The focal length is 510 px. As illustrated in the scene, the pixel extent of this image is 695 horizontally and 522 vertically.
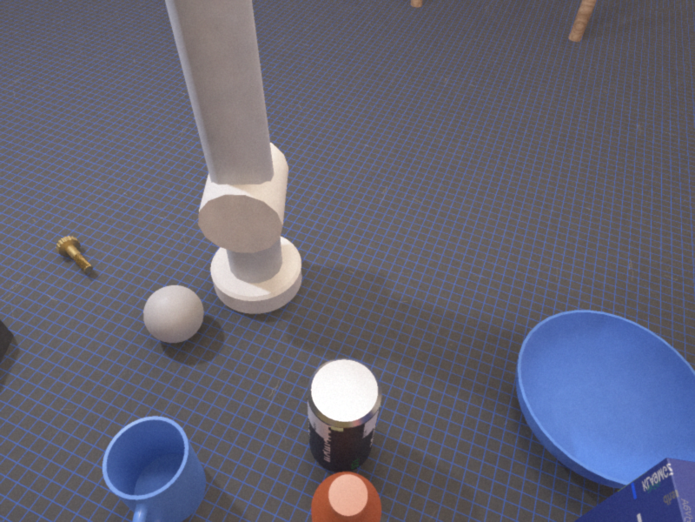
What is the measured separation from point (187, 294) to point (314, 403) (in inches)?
8.97

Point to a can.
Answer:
(342, 413)

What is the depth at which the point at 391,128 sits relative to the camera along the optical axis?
2.981ft

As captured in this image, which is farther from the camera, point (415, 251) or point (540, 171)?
point (540, 171)

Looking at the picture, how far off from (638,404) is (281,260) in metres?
0.45

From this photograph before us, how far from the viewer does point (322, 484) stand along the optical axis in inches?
16.82

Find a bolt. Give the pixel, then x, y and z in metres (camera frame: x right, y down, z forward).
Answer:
(72, 251), at (-0.361, -0.012, 0.667)

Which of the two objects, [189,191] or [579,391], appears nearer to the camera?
[579,391]

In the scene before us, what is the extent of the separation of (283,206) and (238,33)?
7.45 inches

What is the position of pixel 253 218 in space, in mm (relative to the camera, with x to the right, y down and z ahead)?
(-97, -43, 523)

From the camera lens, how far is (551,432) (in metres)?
0.55

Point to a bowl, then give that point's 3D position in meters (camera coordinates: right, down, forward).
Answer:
(605, 395), at (0.295, 0.153, 0.581)

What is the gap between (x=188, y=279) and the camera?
67.0 centimetres

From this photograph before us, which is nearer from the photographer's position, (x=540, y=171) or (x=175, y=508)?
(x=175, y=508)

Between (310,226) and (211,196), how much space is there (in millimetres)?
251

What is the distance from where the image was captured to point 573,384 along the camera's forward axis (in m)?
0.59

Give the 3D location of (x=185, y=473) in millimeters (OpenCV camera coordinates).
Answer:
(-139, 182, 437)

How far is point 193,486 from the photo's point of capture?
464mm

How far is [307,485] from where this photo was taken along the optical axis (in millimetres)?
509

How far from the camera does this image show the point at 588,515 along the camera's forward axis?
40.7cm

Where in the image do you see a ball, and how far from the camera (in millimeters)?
(173,314), 563 millimeters
